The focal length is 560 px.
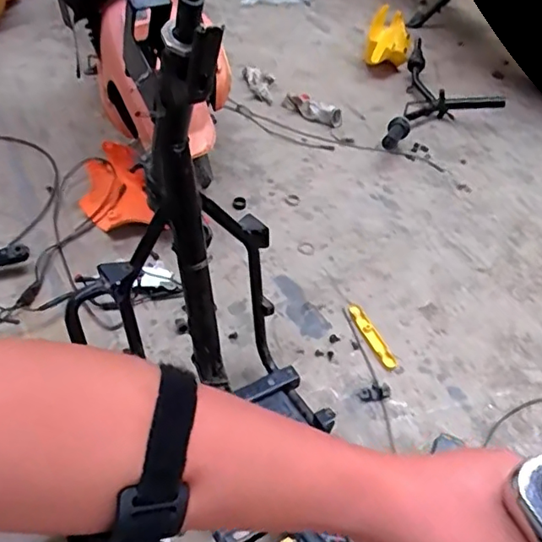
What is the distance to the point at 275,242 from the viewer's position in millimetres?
1185

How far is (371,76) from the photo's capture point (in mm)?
1719

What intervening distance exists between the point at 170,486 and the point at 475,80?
5.744ft

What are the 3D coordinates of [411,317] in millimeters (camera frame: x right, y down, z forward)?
(266, 89, 1065)

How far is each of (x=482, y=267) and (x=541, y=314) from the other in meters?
0.147

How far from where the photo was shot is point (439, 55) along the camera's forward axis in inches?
73.18

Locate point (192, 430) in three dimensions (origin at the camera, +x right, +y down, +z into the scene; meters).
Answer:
(-0.039, 0.078, 0.277)

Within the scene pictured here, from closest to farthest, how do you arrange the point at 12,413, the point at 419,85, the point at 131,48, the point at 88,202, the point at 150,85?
the point at 12,413 → the point at 150,85 → the point at 131,48 → the point at 88,202 → the point at 419,85

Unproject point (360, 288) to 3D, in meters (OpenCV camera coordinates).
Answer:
(0.175, 0.034, 1.107)

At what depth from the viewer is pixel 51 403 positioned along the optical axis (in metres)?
0.250

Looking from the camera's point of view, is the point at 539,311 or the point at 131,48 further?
the point at 539,311

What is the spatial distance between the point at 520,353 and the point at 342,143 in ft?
2.319

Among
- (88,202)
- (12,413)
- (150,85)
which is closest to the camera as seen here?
(12,413)

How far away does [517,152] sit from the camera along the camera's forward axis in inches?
60.06

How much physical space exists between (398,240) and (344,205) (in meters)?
0.152

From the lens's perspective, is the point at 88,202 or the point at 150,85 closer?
the point at 150,85

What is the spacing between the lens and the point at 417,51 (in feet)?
5.710

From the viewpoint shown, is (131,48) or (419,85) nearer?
(131,48)

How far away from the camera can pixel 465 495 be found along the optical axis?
0.294m

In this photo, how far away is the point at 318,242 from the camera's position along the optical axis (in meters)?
1.195

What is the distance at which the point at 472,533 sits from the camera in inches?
11.37

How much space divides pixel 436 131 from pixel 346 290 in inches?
27.19

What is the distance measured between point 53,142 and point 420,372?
3.296 ft
